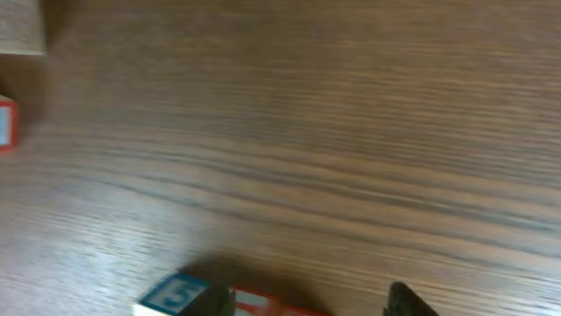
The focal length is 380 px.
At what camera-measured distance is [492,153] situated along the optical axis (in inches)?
5.77

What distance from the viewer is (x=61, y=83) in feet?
0.703

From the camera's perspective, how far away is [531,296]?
0.150 metres

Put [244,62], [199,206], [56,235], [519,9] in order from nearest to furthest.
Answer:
1. [519,9]
2. [244,62]
3. [199,206]
4. [56,235]

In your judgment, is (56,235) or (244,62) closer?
(244,62)

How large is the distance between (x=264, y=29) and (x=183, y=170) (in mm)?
81

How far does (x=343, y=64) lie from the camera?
16.0cm

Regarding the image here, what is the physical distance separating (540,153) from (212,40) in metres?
0.148

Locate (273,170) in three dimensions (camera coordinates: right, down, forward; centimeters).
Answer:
(-0.3, 0.6, 18.0)

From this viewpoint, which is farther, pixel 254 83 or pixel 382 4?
pixel 254 83

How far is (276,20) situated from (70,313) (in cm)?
22.0

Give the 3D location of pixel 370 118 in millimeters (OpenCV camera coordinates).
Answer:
(39, -17, 161)

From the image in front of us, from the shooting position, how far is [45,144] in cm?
22.7

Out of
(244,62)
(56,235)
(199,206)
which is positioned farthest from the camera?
(56,235)

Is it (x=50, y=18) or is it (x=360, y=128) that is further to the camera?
(x=50, y=18)

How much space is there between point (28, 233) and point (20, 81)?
3.69 inches

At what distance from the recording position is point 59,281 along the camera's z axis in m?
0.245

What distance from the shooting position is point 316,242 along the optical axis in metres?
0.179

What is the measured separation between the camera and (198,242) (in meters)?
0.203

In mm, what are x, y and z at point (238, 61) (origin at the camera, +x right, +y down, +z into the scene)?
(-19, -44, 177)

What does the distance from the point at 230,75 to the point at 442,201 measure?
0.110m

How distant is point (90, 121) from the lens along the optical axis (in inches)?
8.35

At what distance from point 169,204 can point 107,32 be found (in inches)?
3.66
